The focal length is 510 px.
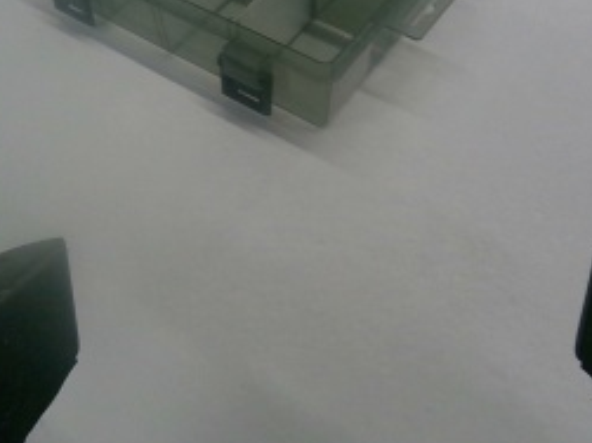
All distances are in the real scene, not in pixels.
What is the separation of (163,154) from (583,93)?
0.207 metres

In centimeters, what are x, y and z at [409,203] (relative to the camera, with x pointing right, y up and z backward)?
(4.9, 0.8, -22.5)

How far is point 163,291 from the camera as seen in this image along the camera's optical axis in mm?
204

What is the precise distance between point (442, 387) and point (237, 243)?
9.7 centimetres

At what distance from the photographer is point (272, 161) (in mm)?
236

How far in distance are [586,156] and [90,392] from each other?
0.766 feet

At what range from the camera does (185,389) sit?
0.604 feet

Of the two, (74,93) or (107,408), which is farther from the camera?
(74,93)

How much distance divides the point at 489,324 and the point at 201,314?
4.37 inches

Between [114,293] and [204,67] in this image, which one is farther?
[204,67]

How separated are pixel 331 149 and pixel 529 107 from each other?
100 millimetres

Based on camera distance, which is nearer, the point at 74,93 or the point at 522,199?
the point at 522,199

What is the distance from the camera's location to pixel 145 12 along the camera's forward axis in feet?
0.817

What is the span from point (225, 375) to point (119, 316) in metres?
0.049

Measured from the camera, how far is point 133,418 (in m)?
0.179

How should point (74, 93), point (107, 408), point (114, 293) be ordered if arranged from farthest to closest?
point (74, 93) > point (114, 293) > point (107, 408)

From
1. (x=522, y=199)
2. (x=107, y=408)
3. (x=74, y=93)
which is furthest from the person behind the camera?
(x=74, y=93)

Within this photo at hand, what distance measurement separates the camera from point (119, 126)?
0.246m

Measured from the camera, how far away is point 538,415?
181 mm

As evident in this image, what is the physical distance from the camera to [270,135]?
9.60 inches

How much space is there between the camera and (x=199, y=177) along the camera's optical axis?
23.1cm

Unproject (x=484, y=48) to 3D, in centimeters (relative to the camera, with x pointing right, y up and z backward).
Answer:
(9.8, 9.1, -27.4)

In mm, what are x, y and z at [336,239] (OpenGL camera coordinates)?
(17, -8, -216)
